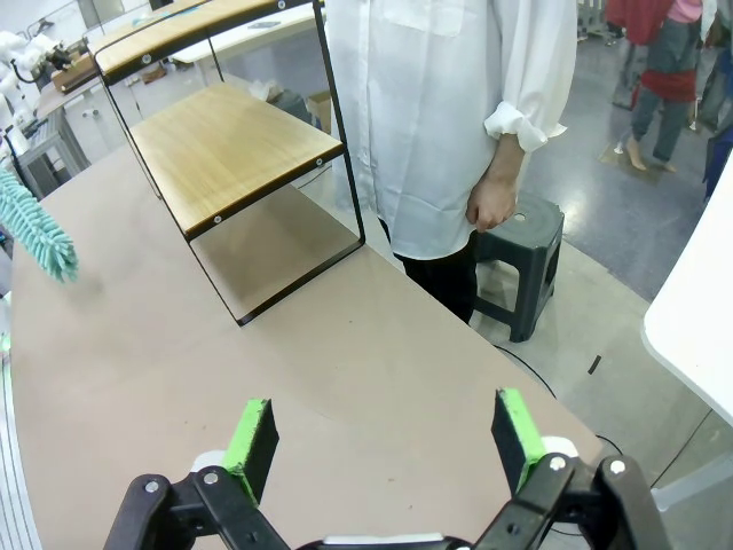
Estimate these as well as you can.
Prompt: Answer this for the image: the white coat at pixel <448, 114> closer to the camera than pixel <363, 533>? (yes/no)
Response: no

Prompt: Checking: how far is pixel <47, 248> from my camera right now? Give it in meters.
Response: about 0.491 meters

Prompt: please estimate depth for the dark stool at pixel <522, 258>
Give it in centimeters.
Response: about 113.3 centimeters

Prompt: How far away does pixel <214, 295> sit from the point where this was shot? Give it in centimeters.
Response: about 54.9 centimeters

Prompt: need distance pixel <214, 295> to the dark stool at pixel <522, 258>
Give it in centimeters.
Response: about 88.7 centimeters

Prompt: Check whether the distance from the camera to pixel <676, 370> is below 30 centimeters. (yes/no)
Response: no

